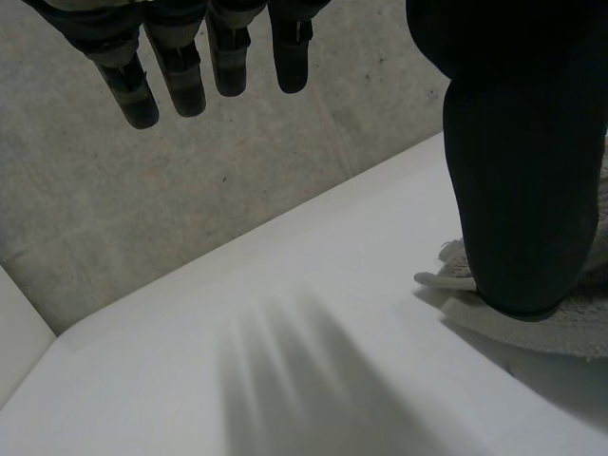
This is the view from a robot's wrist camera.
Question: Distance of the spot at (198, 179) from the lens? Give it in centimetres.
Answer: Approximately 61.9 cm

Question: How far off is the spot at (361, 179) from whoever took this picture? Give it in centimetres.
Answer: Approximately 66.0 cm

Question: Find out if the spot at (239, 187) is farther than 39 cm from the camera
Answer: Yes

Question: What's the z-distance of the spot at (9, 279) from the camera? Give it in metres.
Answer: Approximately 0.550 m

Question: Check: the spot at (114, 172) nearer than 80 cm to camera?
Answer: Yes

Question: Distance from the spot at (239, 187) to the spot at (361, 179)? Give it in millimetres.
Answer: Approximately 213 mm

